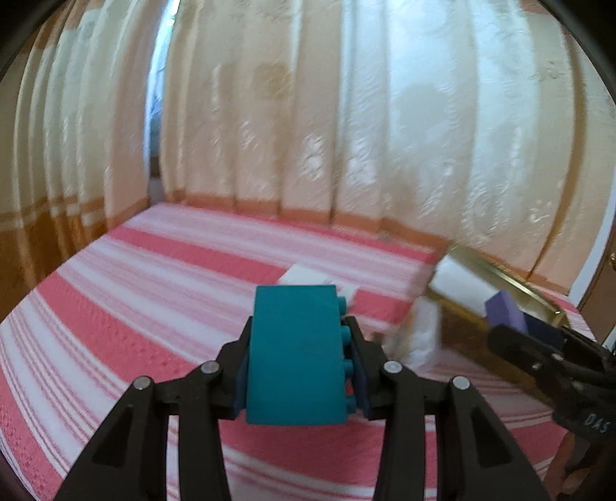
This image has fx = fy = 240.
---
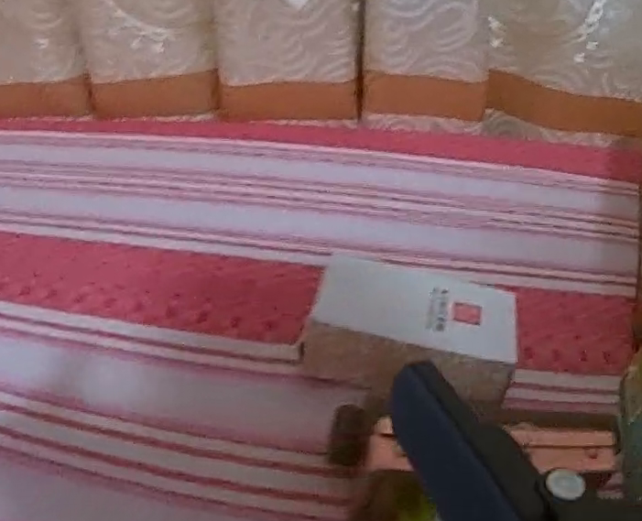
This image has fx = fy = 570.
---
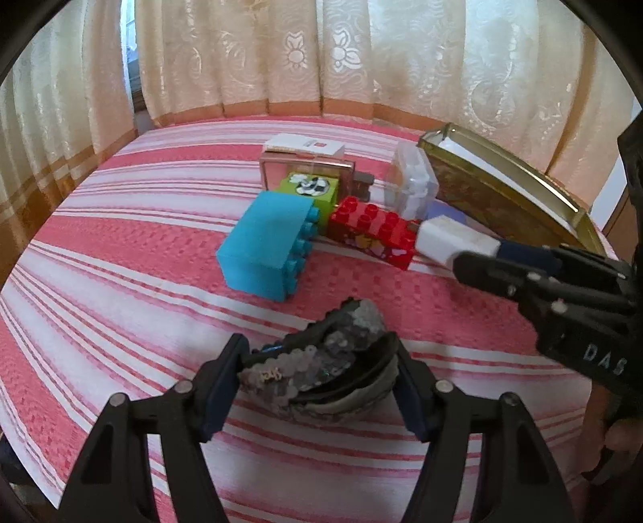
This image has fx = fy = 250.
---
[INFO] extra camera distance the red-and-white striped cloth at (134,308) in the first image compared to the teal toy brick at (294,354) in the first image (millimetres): 118
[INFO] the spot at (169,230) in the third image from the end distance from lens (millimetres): 360
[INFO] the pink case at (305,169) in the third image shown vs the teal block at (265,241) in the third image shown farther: pink case
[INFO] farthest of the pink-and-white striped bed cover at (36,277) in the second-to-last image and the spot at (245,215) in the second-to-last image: spot at (245,215) in the second-to-last image
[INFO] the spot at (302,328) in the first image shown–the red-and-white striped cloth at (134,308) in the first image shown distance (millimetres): 214
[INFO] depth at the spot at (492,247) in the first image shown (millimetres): 369
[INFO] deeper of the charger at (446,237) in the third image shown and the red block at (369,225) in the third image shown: red block
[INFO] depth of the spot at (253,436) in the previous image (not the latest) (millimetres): 186
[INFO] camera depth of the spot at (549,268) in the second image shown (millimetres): 274
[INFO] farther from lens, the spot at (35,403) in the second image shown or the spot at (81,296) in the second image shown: spot at (81,296) in the second image shown
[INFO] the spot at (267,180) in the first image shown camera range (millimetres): 409
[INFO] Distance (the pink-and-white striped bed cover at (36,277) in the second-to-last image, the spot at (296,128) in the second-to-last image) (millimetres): 205
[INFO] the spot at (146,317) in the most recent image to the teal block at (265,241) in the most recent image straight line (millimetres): 91
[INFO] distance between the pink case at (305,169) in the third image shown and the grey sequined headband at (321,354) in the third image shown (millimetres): 137
